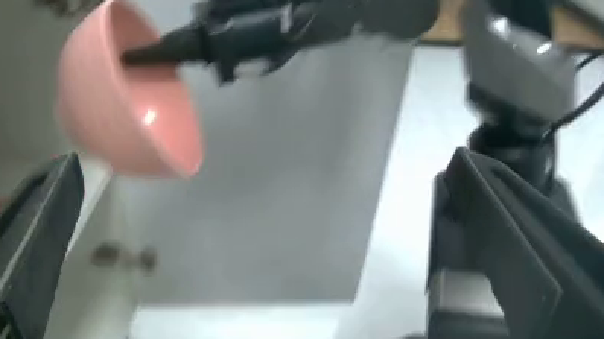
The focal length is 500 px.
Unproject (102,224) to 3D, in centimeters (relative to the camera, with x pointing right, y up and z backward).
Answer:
(-28.9, -8.0, -69.4)

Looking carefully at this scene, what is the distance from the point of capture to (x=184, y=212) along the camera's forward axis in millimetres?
698

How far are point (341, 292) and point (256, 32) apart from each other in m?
0.558

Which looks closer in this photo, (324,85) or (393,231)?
(324,85)

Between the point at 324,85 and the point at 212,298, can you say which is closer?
the point at 324,85

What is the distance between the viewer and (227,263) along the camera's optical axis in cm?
76.4

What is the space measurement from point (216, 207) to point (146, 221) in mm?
104

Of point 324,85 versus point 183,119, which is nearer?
point 183,119

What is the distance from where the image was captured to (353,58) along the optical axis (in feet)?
1.990

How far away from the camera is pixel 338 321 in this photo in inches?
39.66

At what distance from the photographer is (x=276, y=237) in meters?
0.748

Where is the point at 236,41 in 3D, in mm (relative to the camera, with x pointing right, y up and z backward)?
(-51, 99, -390)

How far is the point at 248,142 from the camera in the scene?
25.55 inches

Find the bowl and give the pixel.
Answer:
(127, 90)

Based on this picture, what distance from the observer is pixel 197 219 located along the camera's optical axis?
0.710 metres

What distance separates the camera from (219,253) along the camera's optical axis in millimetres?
749

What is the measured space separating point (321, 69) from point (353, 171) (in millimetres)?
158

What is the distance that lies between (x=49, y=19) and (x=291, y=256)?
1.538 feet
